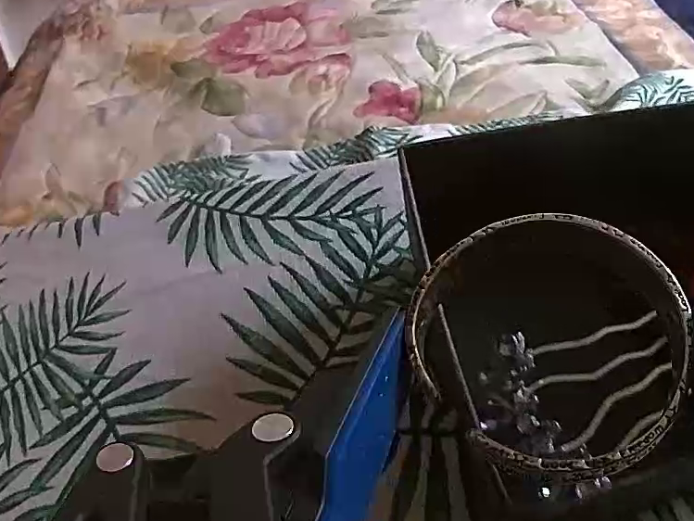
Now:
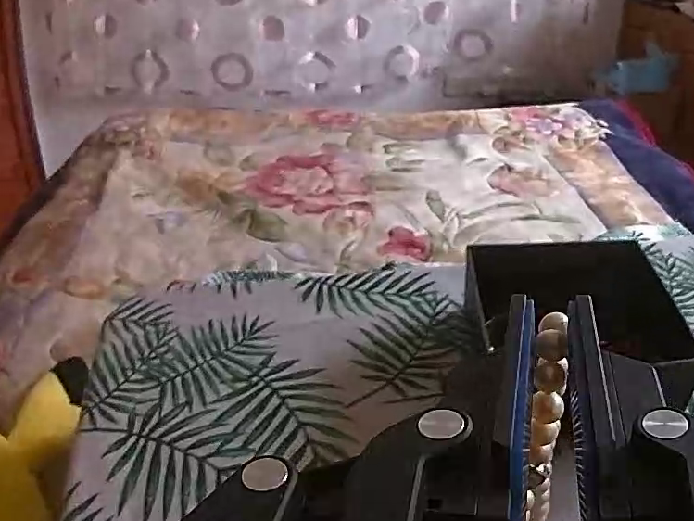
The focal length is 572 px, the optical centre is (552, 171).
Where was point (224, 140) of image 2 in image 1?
[185, 3]
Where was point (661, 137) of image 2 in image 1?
out of view
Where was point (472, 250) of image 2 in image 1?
[428, 141]
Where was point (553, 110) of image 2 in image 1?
out of view
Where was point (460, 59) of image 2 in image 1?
out of view
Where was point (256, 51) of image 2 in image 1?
out of view
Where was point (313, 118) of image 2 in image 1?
out of view
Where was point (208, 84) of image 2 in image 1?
out of view
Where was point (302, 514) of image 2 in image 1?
on the gripper
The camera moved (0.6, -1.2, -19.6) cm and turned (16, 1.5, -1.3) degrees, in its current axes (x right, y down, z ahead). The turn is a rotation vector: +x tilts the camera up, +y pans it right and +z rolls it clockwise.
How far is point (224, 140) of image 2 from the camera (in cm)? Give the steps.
In image 1: (185, 3)
Lens distortion: too large to triangulate
Depth ~ 117.0 cm
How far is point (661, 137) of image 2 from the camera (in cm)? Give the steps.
In image 1: out of view, so can't triangulate
Depth ~ 209.6 cm
